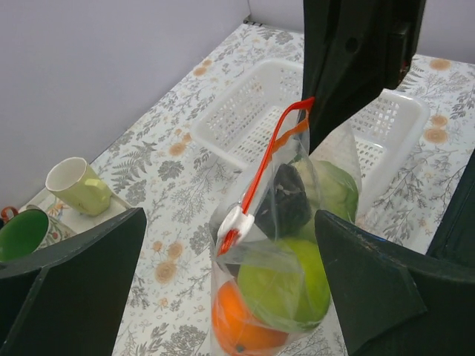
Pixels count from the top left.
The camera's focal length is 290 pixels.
**How should the gripper move sideways to line up with the bag at [271, 289]: to the left or to the right?**
right

**Which direction, right or left, takes the gripper farther from the pale green round fruit at [289, 300]?**
left

